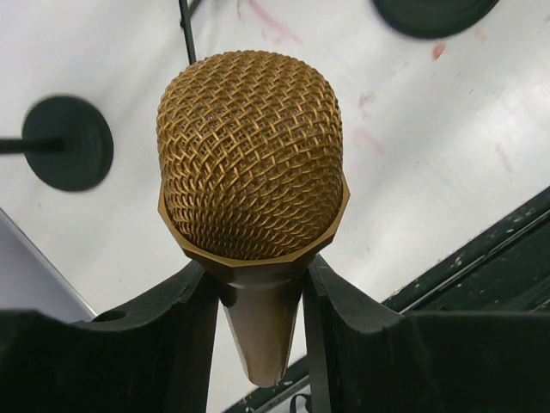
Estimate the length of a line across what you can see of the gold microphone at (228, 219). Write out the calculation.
Physical span: about 4.5 cm
Edge pixels: (164, 221), (340, 217)
Span in the image = sqrt((340 - 164)^2 + (221 - 217)^2) = 176 px
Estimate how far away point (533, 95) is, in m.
0.291
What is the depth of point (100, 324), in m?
0.062
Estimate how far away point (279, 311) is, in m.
0.121
